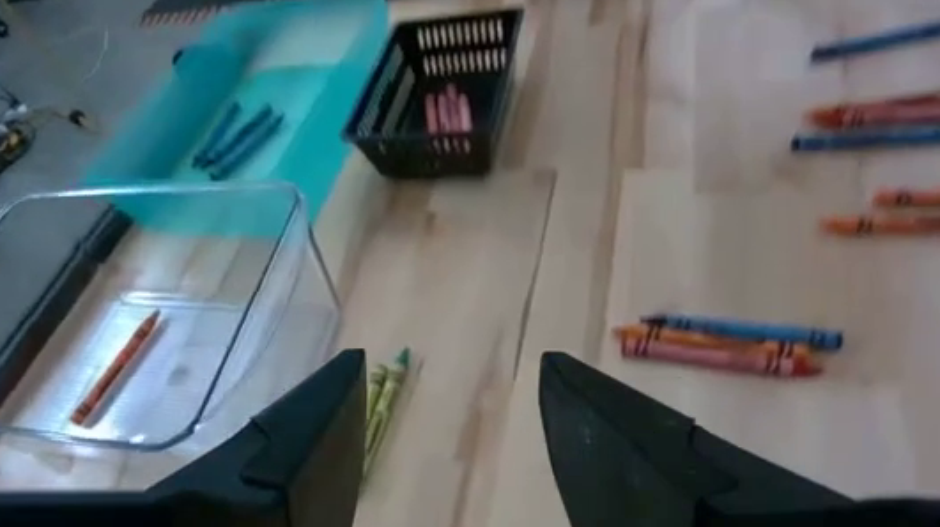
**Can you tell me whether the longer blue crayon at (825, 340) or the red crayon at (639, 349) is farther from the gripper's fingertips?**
longer blue crayon

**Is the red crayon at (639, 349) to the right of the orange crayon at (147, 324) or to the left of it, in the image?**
right

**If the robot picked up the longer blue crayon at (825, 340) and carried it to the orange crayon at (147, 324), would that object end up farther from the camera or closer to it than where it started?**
farther

